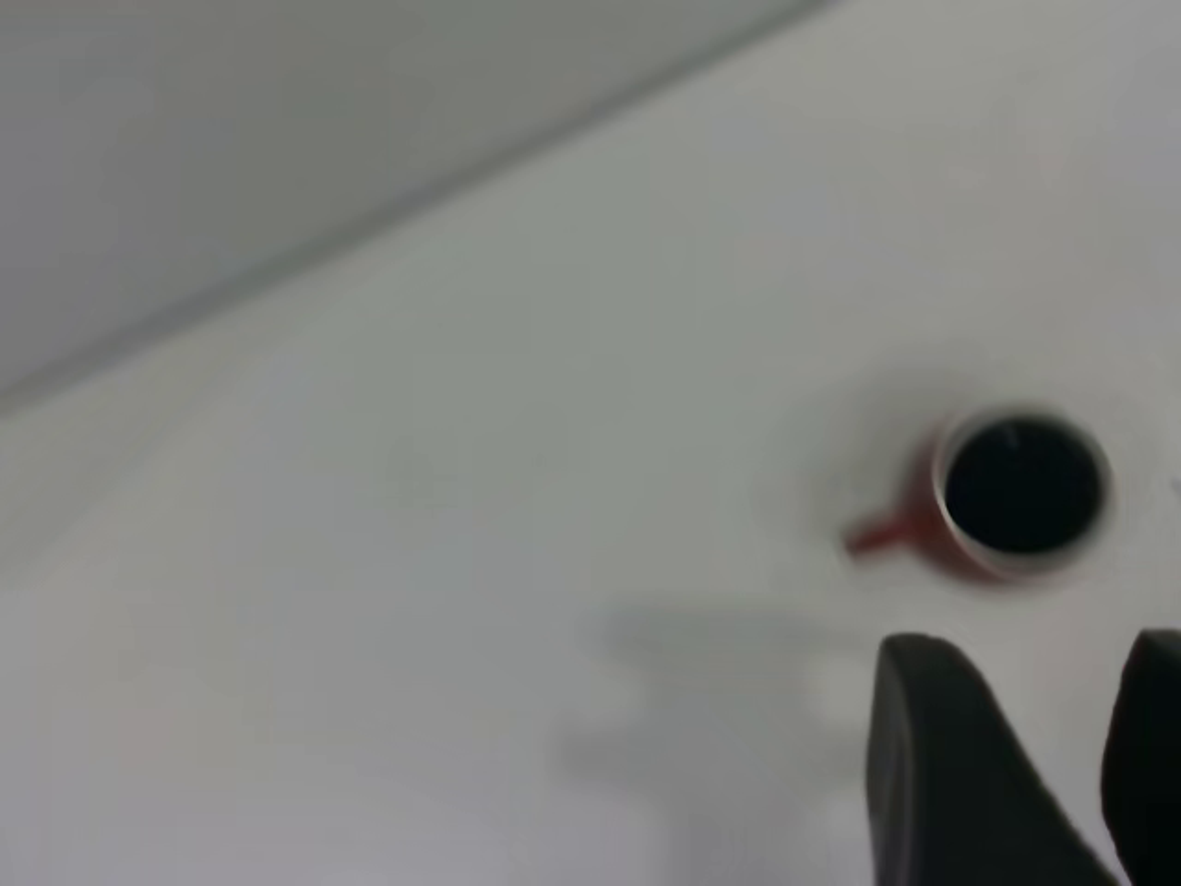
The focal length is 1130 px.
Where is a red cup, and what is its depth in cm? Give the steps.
Location: (919, 525)
Edge pixels: (907, 474), (1110, 512)
Span in the image = √((1110 − 907)² + (512 − 474)²) = 207 px
Physical span ≈ 10.2 cm
Distance from the camera = focal length × physical span / span in the image = 1130 × 10.2 / 207 = 55.7 cm
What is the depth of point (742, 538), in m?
0.63
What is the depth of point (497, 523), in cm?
65.8
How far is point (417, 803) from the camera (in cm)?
63.3
